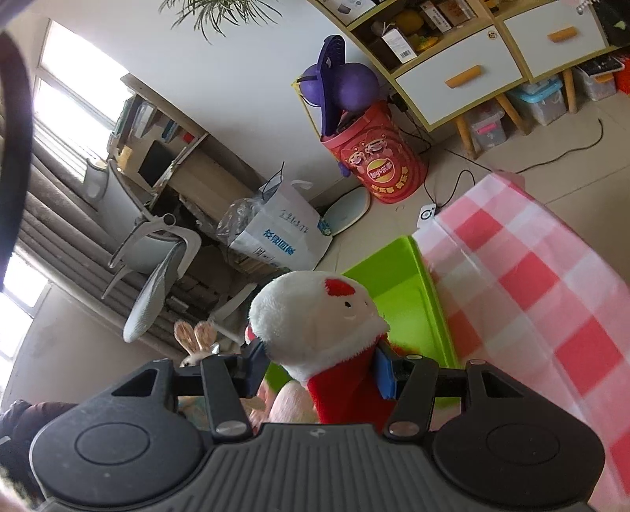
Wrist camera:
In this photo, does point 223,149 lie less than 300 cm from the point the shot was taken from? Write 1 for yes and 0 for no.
1

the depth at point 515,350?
It's 23 cm away.

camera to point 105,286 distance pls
135 cm or so.

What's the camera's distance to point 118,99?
Around 121 cm.

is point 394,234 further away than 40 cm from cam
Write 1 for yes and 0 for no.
1

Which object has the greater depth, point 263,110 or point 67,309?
Point 67,309 lies farther out.

